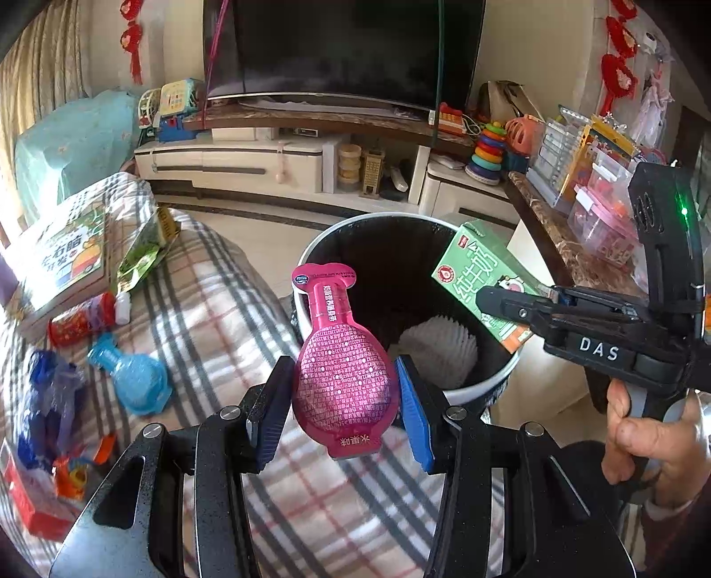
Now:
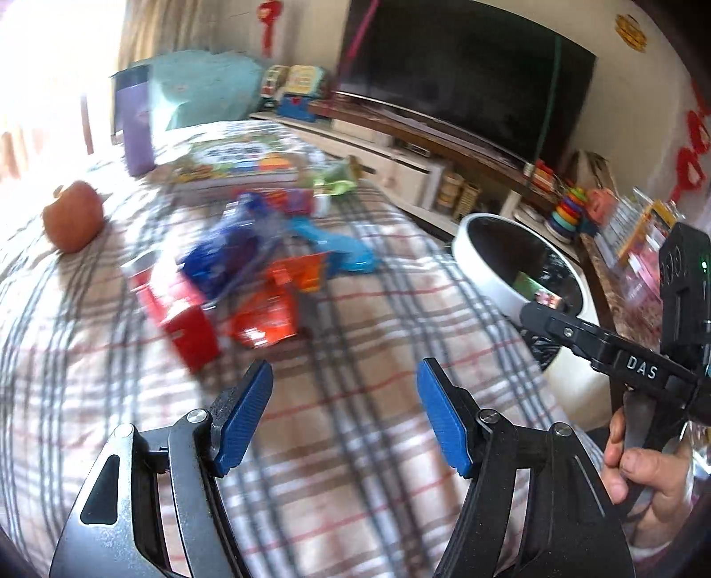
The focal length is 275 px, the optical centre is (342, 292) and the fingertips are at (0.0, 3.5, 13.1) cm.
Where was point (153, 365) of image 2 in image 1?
out of view
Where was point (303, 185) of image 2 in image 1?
[106, 284]
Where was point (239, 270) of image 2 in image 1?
[55, 446]
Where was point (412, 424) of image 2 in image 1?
out of view
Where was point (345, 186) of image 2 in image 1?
[143, 268]
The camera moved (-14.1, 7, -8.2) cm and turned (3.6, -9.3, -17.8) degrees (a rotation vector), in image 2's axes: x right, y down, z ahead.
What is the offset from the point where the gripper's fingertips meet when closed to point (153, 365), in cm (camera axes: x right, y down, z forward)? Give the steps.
Match in image 1: out of view, so can't triangulate
Depth ≈ 15.4 cm
Right of the camera ≈ -13.1 cm
Down from the camera ≈ 5.1 cm
From the fingertips = (right, down, depth) − fingertips = (-13.1, 5.1, 15.4) − (0.0, 3.5, 13.1) = (-13.1, 1.6, 2.3) cm
Would closing now pinch that exact spot? no
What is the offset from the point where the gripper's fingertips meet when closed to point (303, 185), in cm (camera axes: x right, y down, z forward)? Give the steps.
Match in image 1: (106, 284)
Lens distortion: too large to triangulate
Depth ≈ 33.1 cm
Right of the camera ≈ -4.9 cm
Down from the camera ≈ -13.6 cm
From the fingertips = (right, down, depth) − fingertips = (-4.9, -13.6, 33.1) − (0.0, 3.5, 13.1) = (-4.9, -17.1, 20.0) cm
Would closing now pinch that exact spot? no
